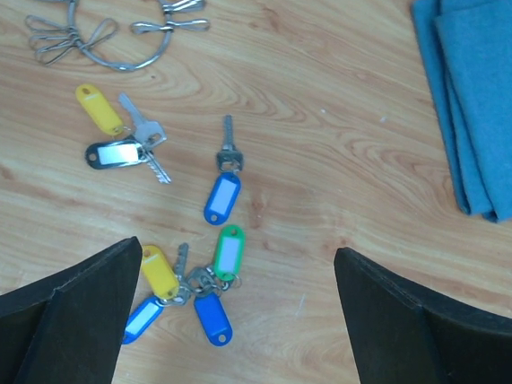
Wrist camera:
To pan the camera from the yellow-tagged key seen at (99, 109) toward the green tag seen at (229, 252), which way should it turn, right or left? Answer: Right.
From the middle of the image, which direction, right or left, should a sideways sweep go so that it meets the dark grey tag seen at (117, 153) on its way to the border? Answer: Left.
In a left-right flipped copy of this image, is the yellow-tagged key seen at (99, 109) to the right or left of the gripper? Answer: Right.
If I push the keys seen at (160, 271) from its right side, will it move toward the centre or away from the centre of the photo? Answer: Away from the centre.
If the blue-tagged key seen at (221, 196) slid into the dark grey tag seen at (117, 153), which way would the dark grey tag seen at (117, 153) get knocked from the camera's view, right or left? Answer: Left.
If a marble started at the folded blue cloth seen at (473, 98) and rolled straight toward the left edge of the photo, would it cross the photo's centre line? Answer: Yes.
